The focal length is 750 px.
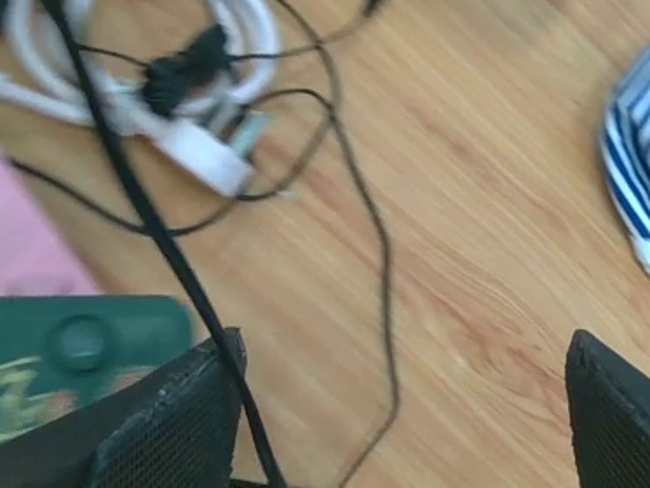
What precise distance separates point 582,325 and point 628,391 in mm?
282

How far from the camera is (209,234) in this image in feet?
1.051

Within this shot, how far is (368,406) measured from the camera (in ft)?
1.032

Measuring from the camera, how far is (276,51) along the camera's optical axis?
349 mm

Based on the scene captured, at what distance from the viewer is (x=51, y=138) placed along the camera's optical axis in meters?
0.313

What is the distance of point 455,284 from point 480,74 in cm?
12.9

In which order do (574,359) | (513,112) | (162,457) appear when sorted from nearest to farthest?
1. (162,457)
2. (574,359)
3. (513,112)

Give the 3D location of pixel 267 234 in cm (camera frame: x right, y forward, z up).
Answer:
(-2.3, 32.9, 0.4)

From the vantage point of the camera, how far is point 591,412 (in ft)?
0.384

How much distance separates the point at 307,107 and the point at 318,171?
3.4cm

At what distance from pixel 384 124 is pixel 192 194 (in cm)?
10.4

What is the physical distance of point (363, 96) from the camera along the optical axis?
1.227 ft

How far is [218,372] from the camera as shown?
13.3 cm

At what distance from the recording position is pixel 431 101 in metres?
0.389

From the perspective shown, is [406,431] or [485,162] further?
[485,162]

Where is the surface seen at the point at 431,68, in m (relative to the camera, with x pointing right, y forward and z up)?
(0.058, 0.397, 0.093)

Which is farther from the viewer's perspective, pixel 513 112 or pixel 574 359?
pixel 513 112

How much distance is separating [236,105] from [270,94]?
1.13 inches

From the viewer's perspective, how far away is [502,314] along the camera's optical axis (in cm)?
35.4

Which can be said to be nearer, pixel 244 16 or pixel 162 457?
pixel 162 457

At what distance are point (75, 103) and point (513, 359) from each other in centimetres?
21.9

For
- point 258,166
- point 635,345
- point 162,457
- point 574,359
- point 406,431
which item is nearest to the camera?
point 162,457

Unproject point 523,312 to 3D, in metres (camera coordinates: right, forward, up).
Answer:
(0.098, 0.359, -0.034)
